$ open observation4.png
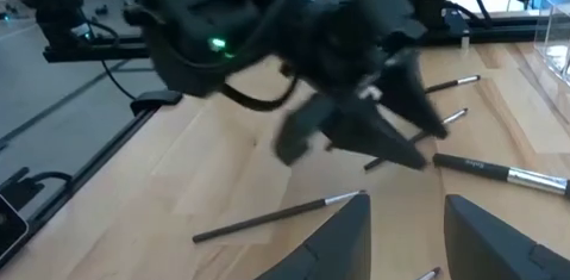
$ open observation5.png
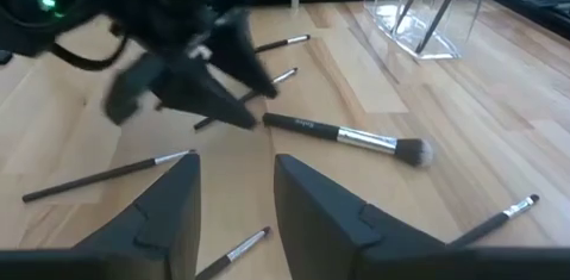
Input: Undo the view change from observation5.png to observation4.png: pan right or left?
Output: Right.
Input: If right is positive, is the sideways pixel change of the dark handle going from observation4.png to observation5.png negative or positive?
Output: Negative.
